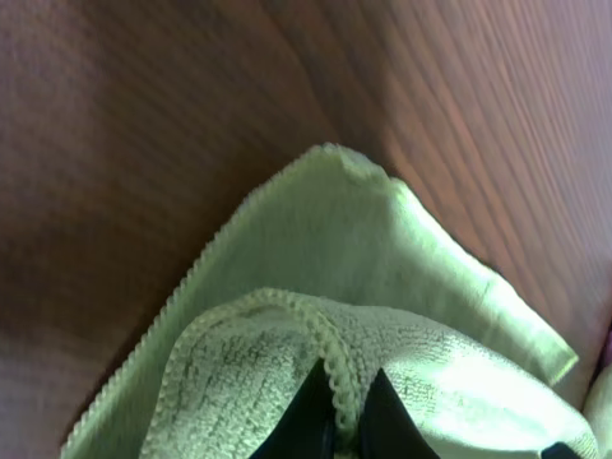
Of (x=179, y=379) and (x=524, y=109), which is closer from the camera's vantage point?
(x=179, y=379)

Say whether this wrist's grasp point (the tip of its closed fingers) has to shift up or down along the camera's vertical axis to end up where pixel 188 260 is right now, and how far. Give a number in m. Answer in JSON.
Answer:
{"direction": "up", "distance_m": 0.025}

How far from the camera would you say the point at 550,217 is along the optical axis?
0.863ft

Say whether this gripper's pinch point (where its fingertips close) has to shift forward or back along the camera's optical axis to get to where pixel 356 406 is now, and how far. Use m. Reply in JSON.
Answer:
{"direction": "back", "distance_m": 0.024}

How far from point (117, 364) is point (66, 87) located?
0.229ft

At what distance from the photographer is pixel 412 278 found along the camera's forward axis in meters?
0.179

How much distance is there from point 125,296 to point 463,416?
151 millimetres

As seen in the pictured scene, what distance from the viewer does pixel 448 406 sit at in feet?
0.553

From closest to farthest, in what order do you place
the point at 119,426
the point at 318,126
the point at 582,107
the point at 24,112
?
the point at 24,112, the point at 119,426, the point at 318,126, the point at 582,107

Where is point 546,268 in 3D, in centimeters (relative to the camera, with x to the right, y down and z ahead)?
(17.1, 2.8, 27.9)

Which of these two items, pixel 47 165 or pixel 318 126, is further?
pixel 318 126

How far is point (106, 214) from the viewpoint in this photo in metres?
0.104

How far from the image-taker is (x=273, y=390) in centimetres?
11.3

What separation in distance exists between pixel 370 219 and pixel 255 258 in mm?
49

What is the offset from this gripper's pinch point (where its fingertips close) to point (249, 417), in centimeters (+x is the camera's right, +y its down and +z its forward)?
(-2.3, 1.8, 2.0)

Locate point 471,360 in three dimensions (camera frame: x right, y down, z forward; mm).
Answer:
(70, 55, 169)

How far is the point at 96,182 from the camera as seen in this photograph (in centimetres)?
10.1

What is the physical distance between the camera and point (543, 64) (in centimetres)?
21.1

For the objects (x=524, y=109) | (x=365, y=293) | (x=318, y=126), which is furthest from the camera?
(x=524, y=109)

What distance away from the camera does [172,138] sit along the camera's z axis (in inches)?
4.28

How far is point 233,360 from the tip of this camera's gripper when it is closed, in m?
0.031

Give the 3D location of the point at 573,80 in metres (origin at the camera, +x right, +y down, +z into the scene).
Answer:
(0.162, -0.091, 0.236)

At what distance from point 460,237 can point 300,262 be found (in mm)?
101

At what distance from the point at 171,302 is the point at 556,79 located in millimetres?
235

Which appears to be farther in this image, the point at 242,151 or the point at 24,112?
the point at 242,151

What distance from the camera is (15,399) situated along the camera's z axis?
0.102 meters
